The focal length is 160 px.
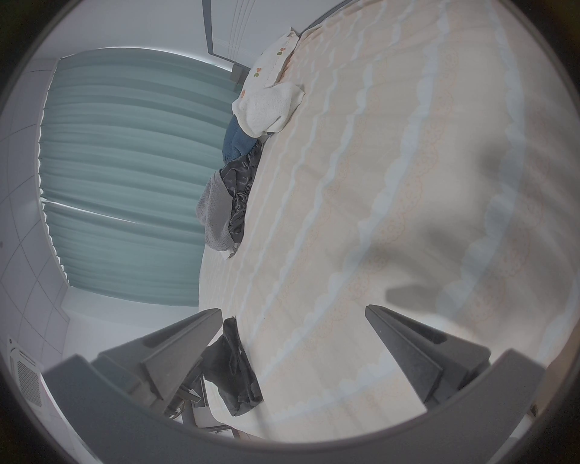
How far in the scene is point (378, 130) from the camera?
0.392 feet

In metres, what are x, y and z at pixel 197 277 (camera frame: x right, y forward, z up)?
(-1.357, 2.073, -0.666)

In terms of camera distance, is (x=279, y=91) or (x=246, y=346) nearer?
(x=279, y=91)

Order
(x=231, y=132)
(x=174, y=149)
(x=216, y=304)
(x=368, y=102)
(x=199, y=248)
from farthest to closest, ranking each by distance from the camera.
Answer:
(x=199, y=248)
(x=174, y=149)
(x=216, y=304)
(x=231, y=132)
(x=368, y=102)

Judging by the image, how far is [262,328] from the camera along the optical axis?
0.24 m

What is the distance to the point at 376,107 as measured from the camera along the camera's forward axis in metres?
0.12

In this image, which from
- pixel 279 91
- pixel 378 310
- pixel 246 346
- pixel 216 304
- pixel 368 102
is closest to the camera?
pixel 378 310

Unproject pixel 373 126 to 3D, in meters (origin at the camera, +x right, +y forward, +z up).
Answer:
(0.082, 0.125, 0.104)

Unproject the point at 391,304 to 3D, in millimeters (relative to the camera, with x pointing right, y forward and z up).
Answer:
(72, 93, -51)

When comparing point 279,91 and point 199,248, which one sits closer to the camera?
point 279,91

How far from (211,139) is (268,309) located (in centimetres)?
157.1

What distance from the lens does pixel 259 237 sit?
0.31m

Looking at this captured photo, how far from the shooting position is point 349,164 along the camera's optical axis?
5.80 inches

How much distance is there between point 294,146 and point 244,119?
150 mm

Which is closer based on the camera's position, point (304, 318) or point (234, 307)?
point (304, 318)

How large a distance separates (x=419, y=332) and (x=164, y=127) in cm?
177.1

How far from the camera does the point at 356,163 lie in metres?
0.14

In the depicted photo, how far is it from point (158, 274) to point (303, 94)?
2547mm

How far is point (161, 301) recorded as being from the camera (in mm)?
2027

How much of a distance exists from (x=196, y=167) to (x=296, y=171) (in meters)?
1.52

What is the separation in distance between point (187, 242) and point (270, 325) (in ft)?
6.33

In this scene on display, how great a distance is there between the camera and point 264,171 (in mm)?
354

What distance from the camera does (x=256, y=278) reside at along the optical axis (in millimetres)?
288
